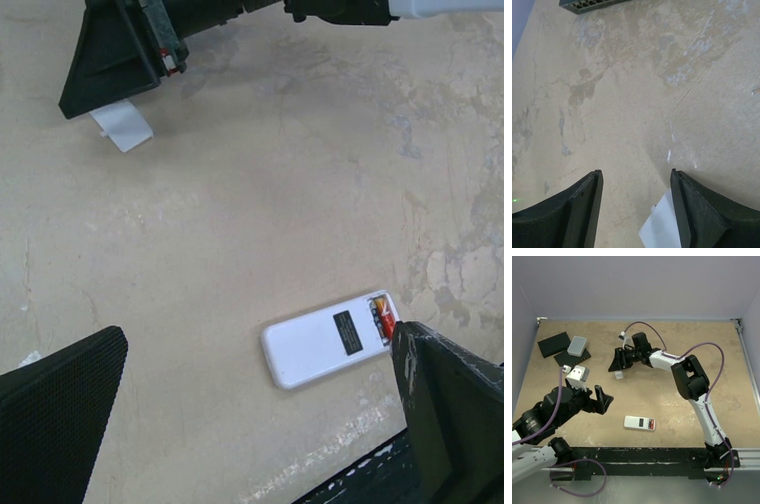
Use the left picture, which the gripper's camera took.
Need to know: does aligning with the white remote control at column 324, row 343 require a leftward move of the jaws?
no
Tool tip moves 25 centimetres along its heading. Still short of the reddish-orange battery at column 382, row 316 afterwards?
no
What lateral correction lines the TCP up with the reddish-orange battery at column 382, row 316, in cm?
9.5 right
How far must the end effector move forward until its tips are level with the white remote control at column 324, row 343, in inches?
4.7
